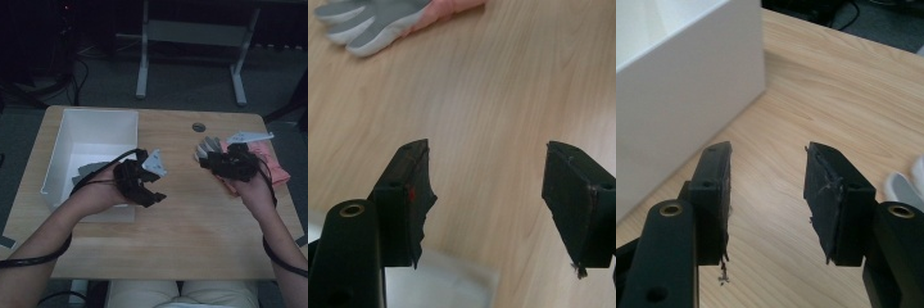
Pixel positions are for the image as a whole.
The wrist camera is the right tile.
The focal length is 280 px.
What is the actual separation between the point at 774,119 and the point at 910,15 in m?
1.65

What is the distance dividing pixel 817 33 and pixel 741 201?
1.059ft

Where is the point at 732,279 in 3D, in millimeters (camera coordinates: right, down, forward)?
(-34, 110, 242)

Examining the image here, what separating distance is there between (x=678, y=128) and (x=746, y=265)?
148 millimetres

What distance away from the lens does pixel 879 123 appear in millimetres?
343

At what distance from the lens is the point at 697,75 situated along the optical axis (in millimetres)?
264

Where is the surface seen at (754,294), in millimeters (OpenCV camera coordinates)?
(-14, 119, 235)

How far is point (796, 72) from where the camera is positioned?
408 mm

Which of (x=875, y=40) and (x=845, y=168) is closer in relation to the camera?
(x=845, y=168)

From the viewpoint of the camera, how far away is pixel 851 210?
77 mm

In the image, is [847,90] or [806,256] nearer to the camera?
[806,256]

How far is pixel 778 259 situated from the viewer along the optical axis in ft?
0.82

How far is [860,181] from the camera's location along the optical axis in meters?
0.08

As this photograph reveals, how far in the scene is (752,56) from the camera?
0.32 meters

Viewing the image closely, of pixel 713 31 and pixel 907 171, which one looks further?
pixel 907 171

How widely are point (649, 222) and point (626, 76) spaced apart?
0.18 m

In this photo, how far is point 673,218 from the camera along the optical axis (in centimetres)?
6.4
